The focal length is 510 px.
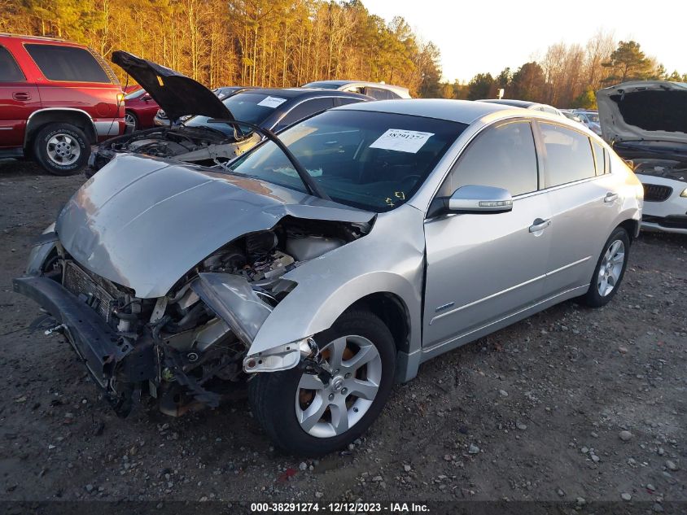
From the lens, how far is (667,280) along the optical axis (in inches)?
229

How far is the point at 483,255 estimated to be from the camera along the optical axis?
3.16 m

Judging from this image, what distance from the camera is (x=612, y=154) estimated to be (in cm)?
464

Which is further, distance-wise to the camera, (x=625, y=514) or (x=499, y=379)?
(x=499, y=379)

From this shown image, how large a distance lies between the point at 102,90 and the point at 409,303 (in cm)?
810

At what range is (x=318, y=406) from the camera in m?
2.54

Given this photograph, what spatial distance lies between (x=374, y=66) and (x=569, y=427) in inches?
2145

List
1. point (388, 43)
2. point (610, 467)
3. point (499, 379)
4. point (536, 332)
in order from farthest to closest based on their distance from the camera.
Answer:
1. point (388, 43)
2. point (536, 332)
3. point (499, 379)
4. point (610, 467)

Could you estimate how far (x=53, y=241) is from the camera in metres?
3.10

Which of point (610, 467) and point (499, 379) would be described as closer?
point (610, 467)

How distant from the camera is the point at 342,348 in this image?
2.52 metres

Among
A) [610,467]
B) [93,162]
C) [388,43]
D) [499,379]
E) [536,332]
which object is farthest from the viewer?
[388,43]

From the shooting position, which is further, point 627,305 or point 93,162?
point 93,162

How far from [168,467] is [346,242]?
1.43m

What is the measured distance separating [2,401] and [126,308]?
121 cm

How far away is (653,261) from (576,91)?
7071 cm

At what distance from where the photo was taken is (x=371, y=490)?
8.09ft

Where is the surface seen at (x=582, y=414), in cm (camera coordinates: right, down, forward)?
(152, 100, 323)

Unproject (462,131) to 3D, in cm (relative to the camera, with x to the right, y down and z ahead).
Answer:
(76, -80, 321)

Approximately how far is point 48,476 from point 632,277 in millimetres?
5930

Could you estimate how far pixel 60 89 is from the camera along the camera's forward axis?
8.22 metres

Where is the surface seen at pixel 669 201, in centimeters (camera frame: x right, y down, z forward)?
(456, -79, 709)

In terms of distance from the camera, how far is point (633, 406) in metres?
3.36
